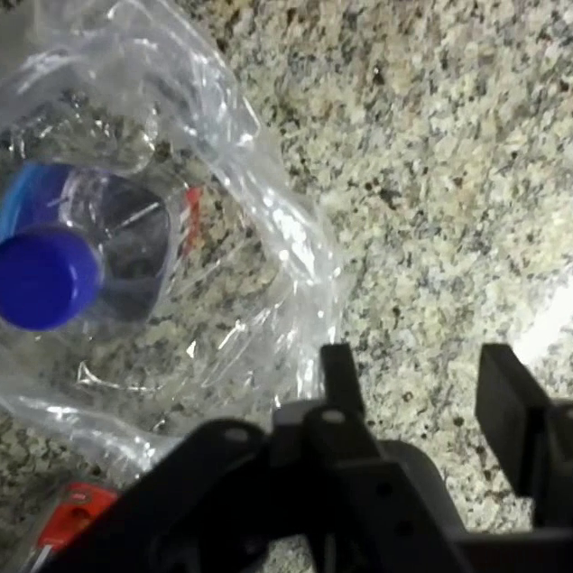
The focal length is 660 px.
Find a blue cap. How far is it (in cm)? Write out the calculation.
Pixel: (42, 269)
Edges: (13, 235), (70, 320)
Span in pixels = sqrt((70 - 13)^2 + (320 - 235)^2) = 102 px
Actual span ≈ 3.0 cm
Depth = focal length * actual span / span in pixels = 660 * 3.0 / 102 = 19.4 cm
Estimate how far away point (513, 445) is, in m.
0.139
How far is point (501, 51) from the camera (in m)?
0.354
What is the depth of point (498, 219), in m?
0.379
